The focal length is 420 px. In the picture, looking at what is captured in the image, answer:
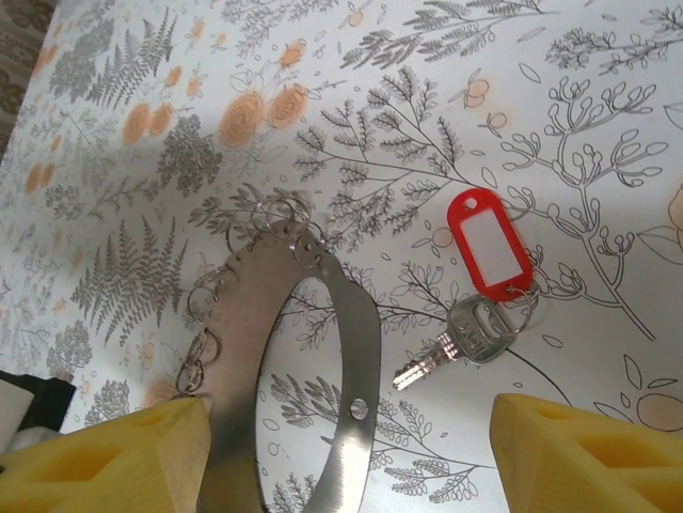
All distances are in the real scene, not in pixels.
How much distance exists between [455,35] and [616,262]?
0.424ft

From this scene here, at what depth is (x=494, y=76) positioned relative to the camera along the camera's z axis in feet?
0.598

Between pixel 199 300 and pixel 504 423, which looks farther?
pixel 199 300

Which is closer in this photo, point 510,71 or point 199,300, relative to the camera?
point 510,71

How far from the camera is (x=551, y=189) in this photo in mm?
158

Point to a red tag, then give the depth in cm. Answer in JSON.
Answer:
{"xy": [490, 238], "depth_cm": 16.5}

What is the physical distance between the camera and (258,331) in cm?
22.3

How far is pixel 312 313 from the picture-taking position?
20.8cm

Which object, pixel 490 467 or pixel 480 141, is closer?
pixel 490 467

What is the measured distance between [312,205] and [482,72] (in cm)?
10.5

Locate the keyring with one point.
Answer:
[490, 331]

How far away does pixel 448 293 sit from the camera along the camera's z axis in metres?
0.171

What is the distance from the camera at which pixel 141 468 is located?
2.55 inches

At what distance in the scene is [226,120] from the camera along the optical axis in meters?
0.290

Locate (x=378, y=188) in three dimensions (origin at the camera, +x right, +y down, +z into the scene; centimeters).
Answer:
(1.6, -3.3, 20.3)

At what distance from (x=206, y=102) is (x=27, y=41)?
55.8 cm

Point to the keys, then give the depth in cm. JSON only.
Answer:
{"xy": [470, 337], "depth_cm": 16.0}

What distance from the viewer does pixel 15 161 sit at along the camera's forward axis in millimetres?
538

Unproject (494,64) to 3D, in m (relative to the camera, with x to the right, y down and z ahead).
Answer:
(0.067, -0.085, 0.184)
